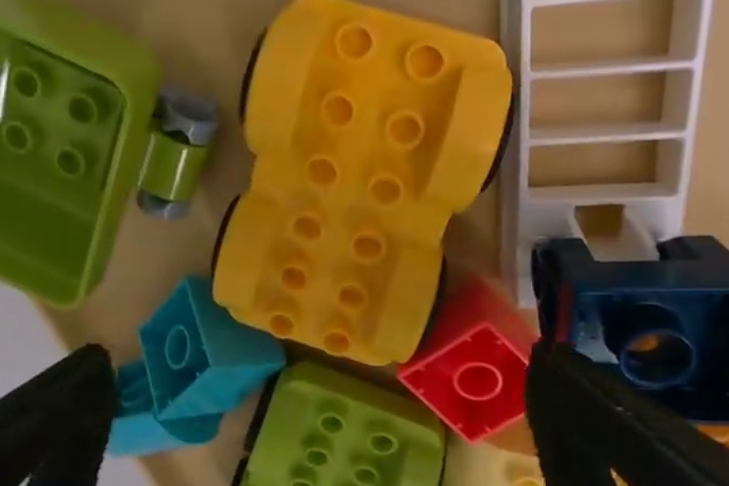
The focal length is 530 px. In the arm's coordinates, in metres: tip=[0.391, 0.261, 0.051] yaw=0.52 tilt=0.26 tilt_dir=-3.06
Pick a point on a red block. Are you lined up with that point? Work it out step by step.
Red block: pixel (470, 360)
Spot straight below the gripper: (359, 263)
Gap right in the image ~ 0.030 m
Gap up in the image ~ -0.029 m
Image right, in the arm's axes = (cos(yaw), sin(yaw)) = (cos(0.52), sin(0.52)) = (0.868, 0.497)
Image up, in the arm's axes = (-sin(yaw), cos(yaw)) = (-0.497, 0.868)
Move = gap right * image right + gap up * image up = 0.030 * (0.868, 0.497) + (-0.029) * (-0.497, 0.868) = (0.040, -0.010) m
Goal = tip + move = (0.391, 0.261) + (0.040, -0.010) = (0.431, 0.251) m
Length of the move = sqrt(0.040**2 + (-0.010)**2) = 0.041 m
Lined up (within 0.02 m)? 0.041 >= 0.02, so no
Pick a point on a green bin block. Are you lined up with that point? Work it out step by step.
Green bin block: pixel (8, 133)
Spot straight below the gripper: (359, 263)
Gap right in the image ~ -0.092 m
Gap up in the image ~ 0.031 m
Image right, in the arm's axes = (cos(yaw), sin(yaw)) = (cos(0.52), sin(0.52)) = (0.868, 0.497)
Image up, in the arm's axes = (-sin(yaw), cos(yaw)) = (-0.497, 0.868)
Move = gap right * image right + gap up * image up = -0.092 * (0.868, 0.497) + 0.031 * (-0.497, 0.868) = (-0.095, -0.019) m
Goal = tip + move = (0.391, 0.261) + (-0.095, -0.019) = (0.296, 0.242) m
Length of the move = sqrt((-0.095)**2 + (-0.019)**2) = 0.097 m
Lined up (within 0.02 m)? 0.097 >= 0.02, so no
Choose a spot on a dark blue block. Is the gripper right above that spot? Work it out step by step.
Dark blue block: pixel (652, 323)
Spot straight below the gripper: (359, 263)
Gap right in the image ~ 0.060 m
Gap up in the image ~ 0.004 m
Image right, in the arm's axes = (cos(yaw), sin(yaw)) = (cos(0.52), sin(0.52)) = (0.868, 0.497)
Image up, in the arm's axes = (-sin(yaw), cos(yaw)) = (-0.497, 0.868)
Move = gap right * image right + gap up * image up = 0.060 * (0.868, 0.497) + 0.004 * (-0.497, 0.868) = (0.050, 0.033) m
Goal = tip + move = (0.391, 0.261) + (0.050, 0.033) = (0.441, 0.294) m
Length of the move = sqrt(0.050**2 + 0.033**2) = 0.060 m
Lined up (within 0.02 m)? 0.060 >= 0.02, so no
